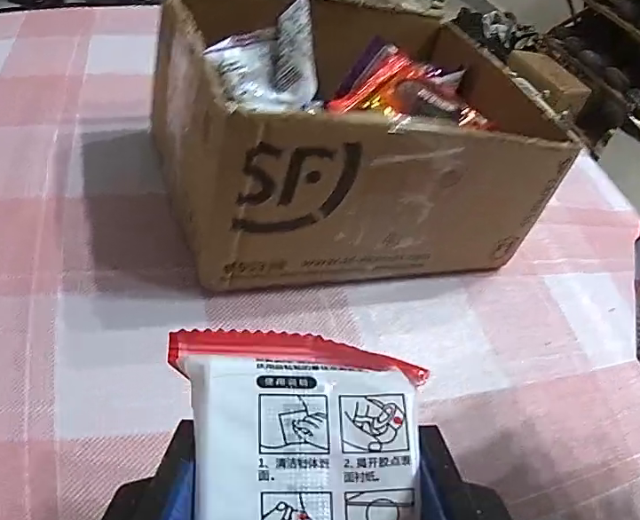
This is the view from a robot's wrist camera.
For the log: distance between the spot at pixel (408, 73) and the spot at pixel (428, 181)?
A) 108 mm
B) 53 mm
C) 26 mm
A
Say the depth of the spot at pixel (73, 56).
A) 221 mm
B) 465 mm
B
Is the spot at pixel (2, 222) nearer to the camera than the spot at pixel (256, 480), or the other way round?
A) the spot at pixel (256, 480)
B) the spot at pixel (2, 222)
A
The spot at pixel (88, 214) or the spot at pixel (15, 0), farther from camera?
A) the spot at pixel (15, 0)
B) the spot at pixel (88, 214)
A
